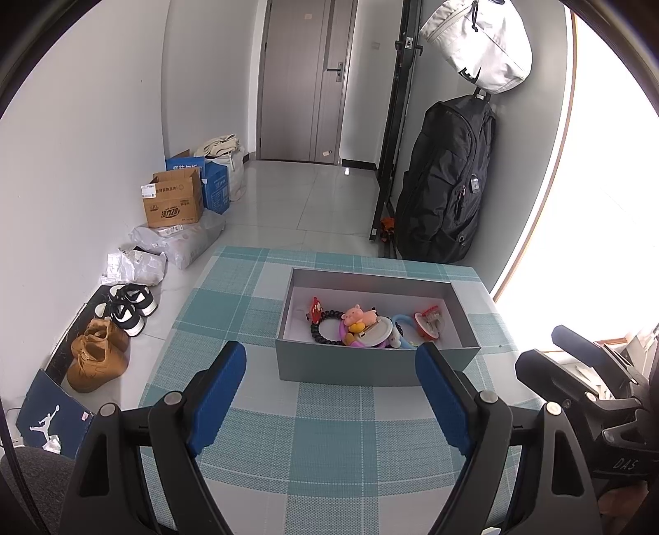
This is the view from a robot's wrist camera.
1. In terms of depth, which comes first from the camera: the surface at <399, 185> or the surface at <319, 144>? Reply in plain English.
Looks like the surface at <399, 185>.
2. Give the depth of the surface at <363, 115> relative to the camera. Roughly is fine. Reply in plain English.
Roughly 7 feet from the viewpoint.
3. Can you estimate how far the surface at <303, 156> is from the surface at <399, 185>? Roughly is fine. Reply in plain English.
Roughly 5 feet.
